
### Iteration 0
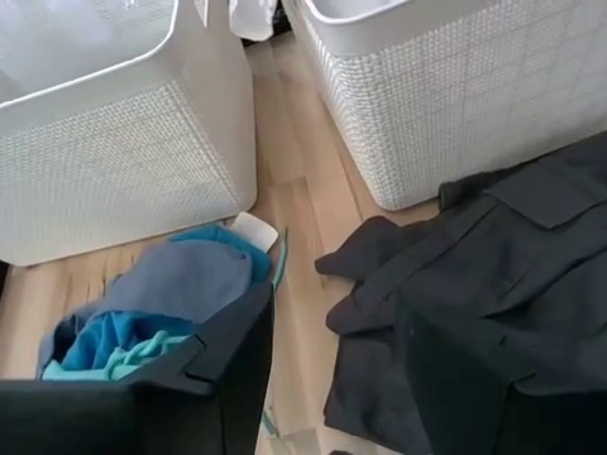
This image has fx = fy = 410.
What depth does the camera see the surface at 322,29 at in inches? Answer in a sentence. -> It's 9.5 in away.

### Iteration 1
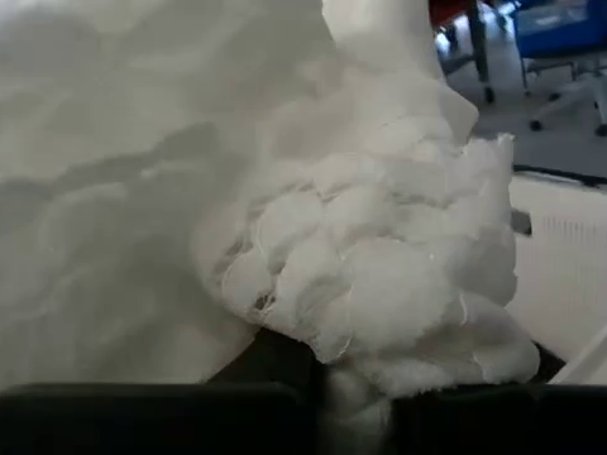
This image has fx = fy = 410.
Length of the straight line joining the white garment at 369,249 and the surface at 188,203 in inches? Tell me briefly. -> Somewhere around 1.7 in.

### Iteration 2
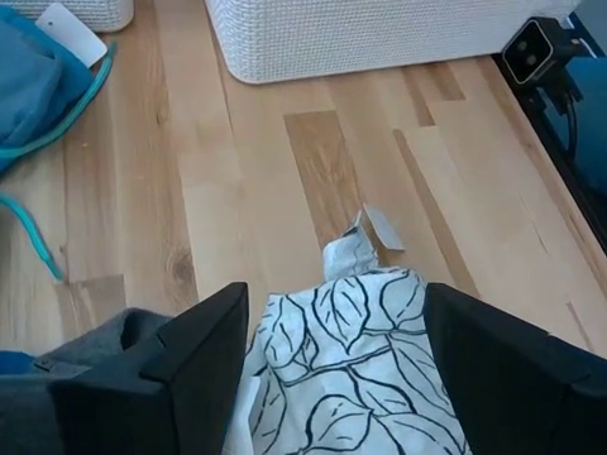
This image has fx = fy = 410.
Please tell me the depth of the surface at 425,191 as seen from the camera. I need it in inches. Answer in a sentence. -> It's roughly 12.9 in from the lens.
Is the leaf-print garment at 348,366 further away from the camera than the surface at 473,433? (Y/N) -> Y
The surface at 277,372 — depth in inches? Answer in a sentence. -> The camera is 9.0 in from the surface at 277,372.
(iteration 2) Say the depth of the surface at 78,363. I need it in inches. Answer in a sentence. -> That's 8.2 in.
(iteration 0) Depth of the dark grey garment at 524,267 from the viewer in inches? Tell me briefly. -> About 11.8 in.
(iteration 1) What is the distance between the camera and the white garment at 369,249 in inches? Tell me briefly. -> Depth: 2.8 in.
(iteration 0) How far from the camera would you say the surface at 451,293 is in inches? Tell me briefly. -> Depth: 12.3 in.
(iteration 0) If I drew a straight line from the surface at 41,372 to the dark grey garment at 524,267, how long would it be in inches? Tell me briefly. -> Roughly 17.1 in in a straight line.
